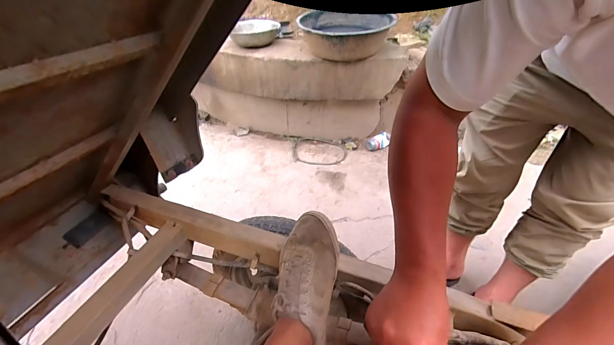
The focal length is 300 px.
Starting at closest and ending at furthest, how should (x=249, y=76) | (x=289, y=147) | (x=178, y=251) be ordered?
(x=178, y=251) < (x=249, y=76) < (x=289, y=147)

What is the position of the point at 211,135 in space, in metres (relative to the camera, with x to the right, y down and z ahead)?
(-0.581, -0.225, 1.853)

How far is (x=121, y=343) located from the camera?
0.91 meters

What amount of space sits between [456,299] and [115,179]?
0.75 meters

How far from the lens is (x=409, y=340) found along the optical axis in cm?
32.5

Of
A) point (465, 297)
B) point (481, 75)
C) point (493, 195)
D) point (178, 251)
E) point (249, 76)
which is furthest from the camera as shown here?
point (249, 76)

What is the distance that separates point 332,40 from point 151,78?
957 millimetres

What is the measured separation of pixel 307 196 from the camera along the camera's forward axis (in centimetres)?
138.1

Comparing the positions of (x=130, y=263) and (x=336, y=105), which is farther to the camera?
(x=336, y=105)

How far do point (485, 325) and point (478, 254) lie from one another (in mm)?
729

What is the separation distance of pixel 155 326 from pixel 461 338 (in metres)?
0.89

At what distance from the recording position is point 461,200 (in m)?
0.84

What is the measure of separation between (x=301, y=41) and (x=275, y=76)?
0.869 ft

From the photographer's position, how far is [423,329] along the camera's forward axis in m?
0.33

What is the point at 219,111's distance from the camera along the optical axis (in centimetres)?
191.2

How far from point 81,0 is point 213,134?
1.59 meters

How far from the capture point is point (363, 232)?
1.19 m

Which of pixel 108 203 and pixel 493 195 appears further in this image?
pixel 493 195

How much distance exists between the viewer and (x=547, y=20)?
0.28 m

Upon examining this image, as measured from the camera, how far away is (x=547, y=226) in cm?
72.9

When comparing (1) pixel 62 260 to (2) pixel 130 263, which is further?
(1) pixel 62 260

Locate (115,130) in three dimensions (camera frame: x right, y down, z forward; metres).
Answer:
(-0.374, -0.082, 0.594)

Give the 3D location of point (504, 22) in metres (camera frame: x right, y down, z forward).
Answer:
(0.193, -0.147, 0.298)
